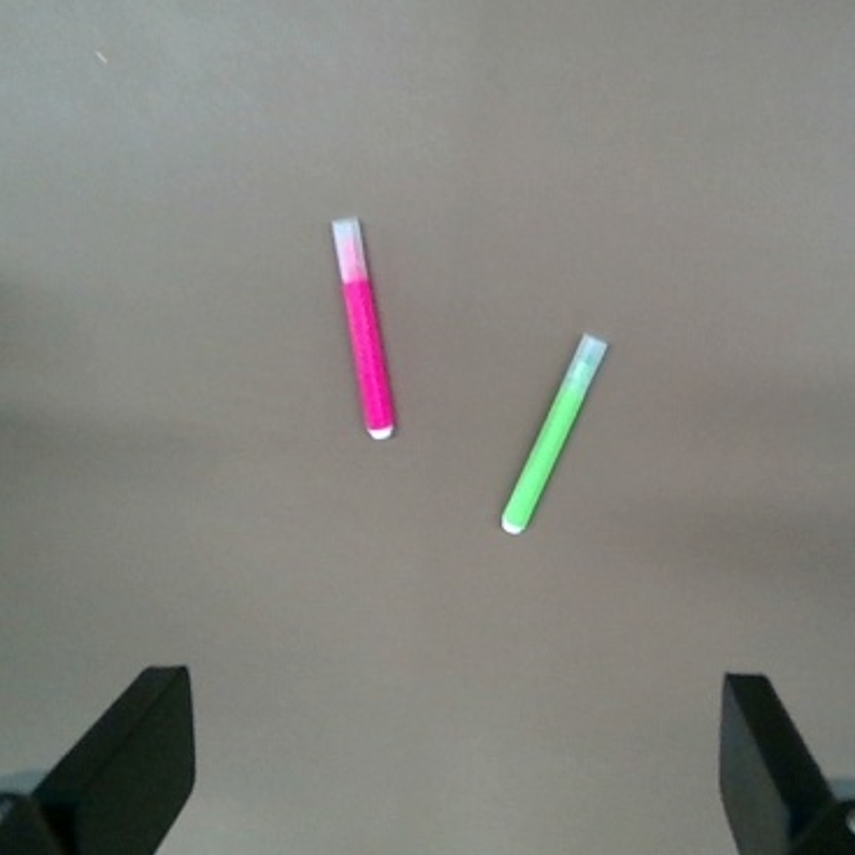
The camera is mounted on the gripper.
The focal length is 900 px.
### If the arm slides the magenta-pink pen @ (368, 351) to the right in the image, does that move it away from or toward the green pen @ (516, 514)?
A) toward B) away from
A)

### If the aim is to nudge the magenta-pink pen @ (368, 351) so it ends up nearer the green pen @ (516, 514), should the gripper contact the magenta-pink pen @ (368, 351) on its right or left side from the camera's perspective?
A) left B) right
A)

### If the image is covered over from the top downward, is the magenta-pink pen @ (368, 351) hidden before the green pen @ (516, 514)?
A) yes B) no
A)

